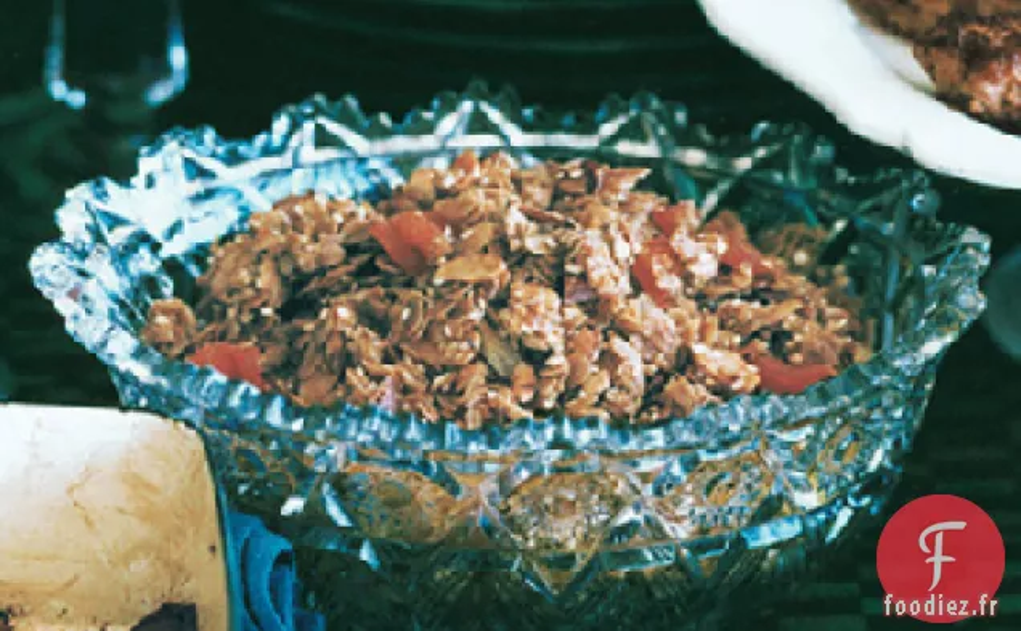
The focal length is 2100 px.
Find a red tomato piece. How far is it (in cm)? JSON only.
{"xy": [790, 374], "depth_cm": 47.1}
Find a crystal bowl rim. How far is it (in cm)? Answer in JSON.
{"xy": [517, 431], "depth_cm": 41.7}
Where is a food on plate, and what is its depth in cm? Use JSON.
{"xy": [516, 299], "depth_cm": 46.2}
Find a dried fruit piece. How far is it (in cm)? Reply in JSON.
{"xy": [231, 362], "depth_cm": 46.9}
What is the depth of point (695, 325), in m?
0.47
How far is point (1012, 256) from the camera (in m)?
0.62
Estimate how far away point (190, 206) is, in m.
0.54
